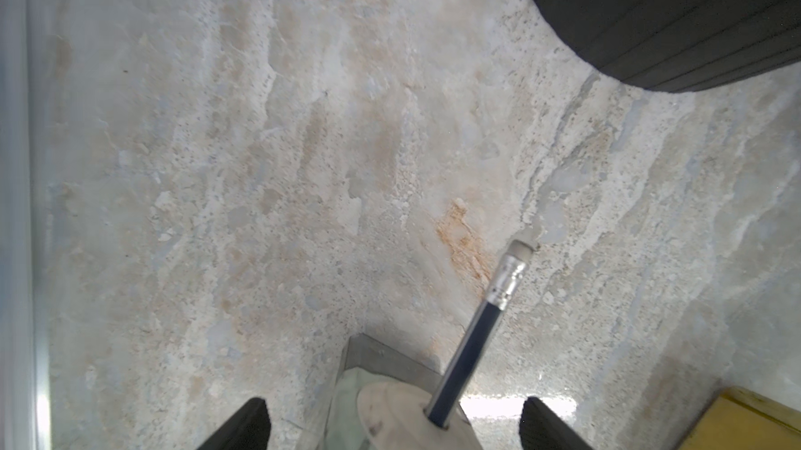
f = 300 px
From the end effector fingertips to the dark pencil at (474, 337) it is 34 millimetres.
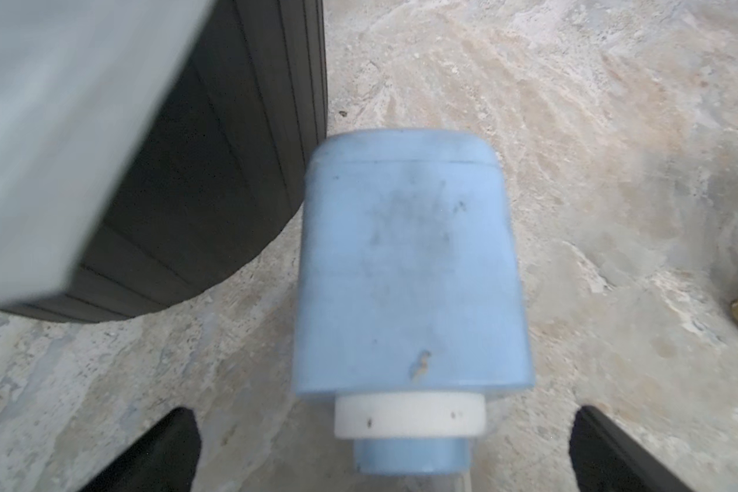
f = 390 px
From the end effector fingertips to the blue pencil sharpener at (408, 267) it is 37 millimetres.
